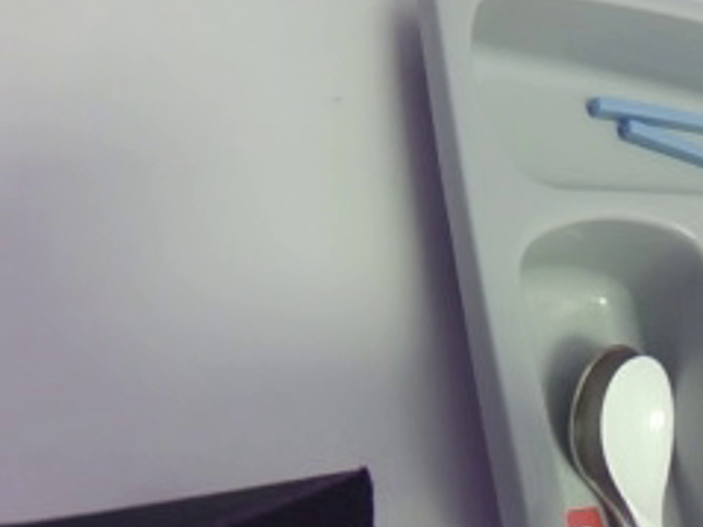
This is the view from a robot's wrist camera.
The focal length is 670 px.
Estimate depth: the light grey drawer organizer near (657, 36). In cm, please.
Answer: 21
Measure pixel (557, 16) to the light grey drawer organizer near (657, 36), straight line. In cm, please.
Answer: 4
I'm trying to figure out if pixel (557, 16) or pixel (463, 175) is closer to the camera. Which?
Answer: pixel (463, 175)
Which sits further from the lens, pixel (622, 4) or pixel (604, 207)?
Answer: pixel (622, 4)
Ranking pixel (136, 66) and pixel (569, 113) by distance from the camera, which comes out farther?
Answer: pixel (569, 113)
